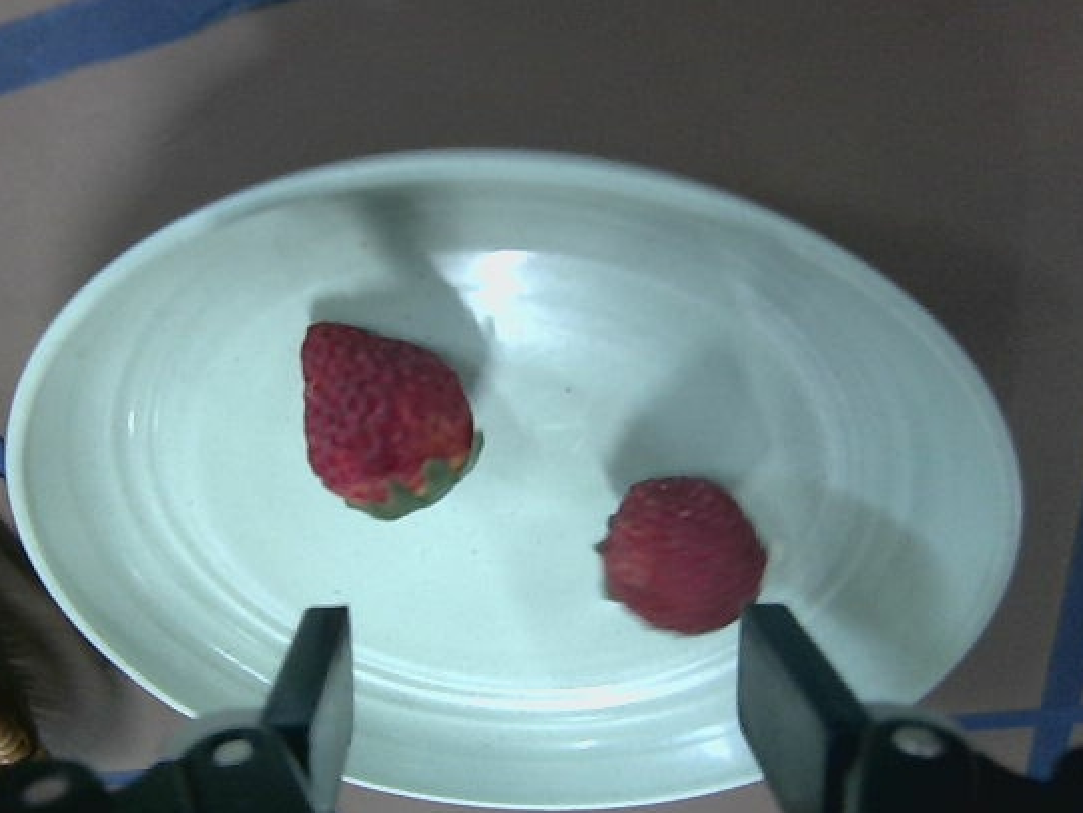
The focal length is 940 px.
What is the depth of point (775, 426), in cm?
17.9
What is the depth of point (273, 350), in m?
0.175
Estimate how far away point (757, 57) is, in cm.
13.8
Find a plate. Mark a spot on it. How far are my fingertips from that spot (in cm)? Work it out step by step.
Where the fingertips would meet: at (546, 640), depth ≈ 15.9 cm
Plate: at (863, 434), depth ≈ 17.3 cm
Forward = object depth - fingertip depth = 17.3 - 15.9 = 1.4 cm
Right of the fingertips ≈ 6.0 cm
Down from the fingertips ≈ -3.5 cm
Total distance = √(forward² + right² + down²) = √(1.4² + 6.0² + (-3.5)²) = 7.1 cm
